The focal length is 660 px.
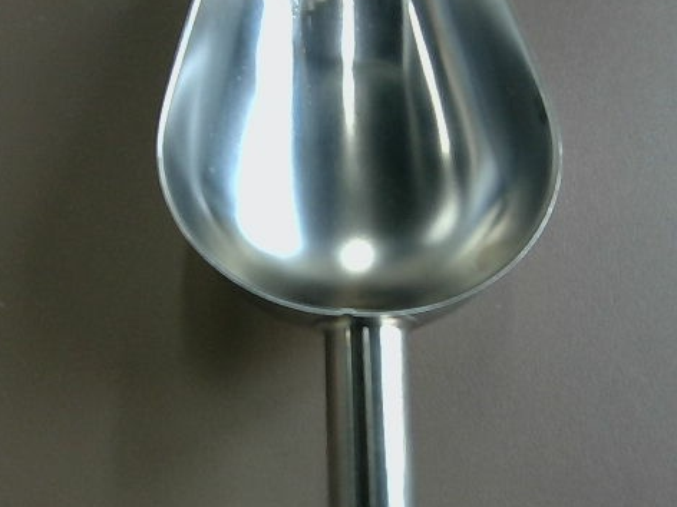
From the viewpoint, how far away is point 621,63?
213 mm

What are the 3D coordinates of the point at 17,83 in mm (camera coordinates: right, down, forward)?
(-101, -54, 205)

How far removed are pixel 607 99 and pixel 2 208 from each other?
7.46 inches

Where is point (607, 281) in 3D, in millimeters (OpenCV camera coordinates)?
(79, 8, 199)

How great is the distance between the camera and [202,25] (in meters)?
0.185

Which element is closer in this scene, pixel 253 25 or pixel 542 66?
pixel 253 25

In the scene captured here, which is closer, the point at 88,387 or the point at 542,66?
the point at 88,387

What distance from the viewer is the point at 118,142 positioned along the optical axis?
202 mm

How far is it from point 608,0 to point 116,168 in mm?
166

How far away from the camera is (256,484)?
183 mm

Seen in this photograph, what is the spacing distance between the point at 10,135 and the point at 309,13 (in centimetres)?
9.9

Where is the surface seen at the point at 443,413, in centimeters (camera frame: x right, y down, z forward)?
(3.0, 4.5, 18.9)

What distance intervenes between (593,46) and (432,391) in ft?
0.398

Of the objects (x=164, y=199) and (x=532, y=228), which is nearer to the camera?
(x=532, y=228)

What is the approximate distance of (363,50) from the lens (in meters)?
0.197

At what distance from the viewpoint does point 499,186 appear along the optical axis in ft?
0.614

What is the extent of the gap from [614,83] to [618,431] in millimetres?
106

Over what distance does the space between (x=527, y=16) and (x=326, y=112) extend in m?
0.078

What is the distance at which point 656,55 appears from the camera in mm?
215

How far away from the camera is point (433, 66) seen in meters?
0.198

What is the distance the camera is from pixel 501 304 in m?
0.196
